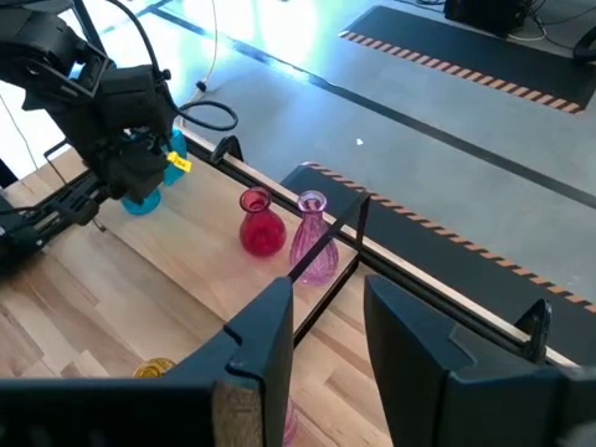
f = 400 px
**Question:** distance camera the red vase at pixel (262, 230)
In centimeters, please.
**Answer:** 56.4

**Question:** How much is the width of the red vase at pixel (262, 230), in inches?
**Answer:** 2.2

